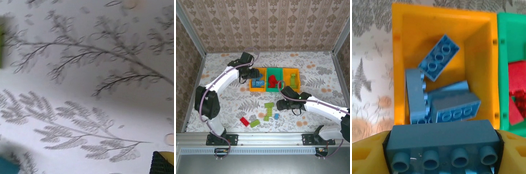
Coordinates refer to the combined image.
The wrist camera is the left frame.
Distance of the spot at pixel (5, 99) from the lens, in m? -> The camera is separated from the spot at pixel (5, 99) by 0.165 m.
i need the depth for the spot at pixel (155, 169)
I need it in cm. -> Measured from the camera, the spot at pixel (155, 169) is 9.5 cm away.
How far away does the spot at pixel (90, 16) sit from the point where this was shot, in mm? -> The camera sees the spot at pixel (90, 16) at a depth of 152 mm.
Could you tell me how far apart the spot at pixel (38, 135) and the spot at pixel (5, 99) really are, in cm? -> The vector from the spot at pixel (38, 135) to the spot at pixel (5, 99) has a length of 3.4 cm.
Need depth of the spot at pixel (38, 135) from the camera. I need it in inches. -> The distance between the lens and the spot at pixel (38, 135) is 6.5 in.
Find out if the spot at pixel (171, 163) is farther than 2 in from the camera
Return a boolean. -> True
